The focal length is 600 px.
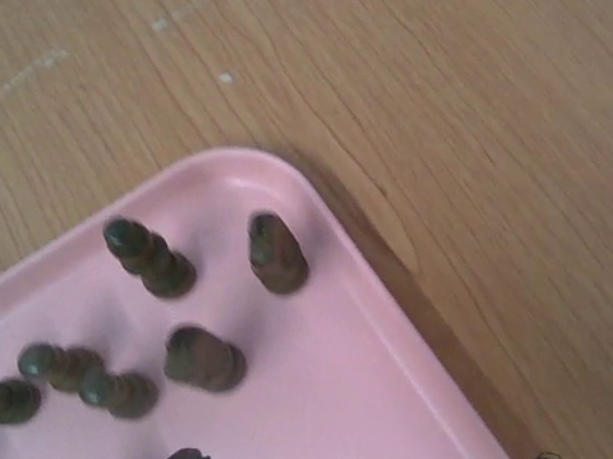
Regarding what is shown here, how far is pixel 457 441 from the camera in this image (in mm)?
171

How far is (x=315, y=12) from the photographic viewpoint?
241mm

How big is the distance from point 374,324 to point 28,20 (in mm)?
196

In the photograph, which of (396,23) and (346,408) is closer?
(346,408)

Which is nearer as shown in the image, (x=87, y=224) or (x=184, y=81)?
(x=87, y=224)

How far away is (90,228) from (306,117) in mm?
85

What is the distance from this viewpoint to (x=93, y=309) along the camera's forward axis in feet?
0.681

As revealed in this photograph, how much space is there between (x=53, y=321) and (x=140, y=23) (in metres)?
0.125

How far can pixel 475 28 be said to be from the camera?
22.5 centimetres

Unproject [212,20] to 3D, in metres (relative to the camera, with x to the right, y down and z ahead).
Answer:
(-0.037, -0.083, 0.248)

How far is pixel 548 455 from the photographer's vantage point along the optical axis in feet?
0.545

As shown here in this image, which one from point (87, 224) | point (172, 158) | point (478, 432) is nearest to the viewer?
point (478, 432)

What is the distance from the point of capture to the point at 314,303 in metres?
0.195

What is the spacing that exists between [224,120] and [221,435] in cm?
11.4

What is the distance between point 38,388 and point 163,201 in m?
0.074

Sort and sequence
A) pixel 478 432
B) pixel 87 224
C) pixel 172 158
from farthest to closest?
1. pixel 172 158
2. pixel 87 224
3. pixel 478 432

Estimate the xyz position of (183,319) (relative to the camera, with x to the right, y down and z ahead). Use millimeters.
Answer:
(-41, 30, 201)

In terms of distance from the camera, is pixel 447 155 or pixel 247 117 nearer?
pixel 447 155

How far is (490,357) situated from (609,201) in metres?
0.067

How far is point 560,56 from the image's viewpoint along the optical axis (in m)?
0.214

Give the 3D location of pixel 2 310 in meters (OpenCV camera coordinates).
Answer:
(-0.103, 0.028, 0.210)

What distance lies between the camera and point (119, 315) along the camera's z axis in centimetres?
20.5

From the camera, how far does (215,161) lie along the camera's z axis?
0.210 metres
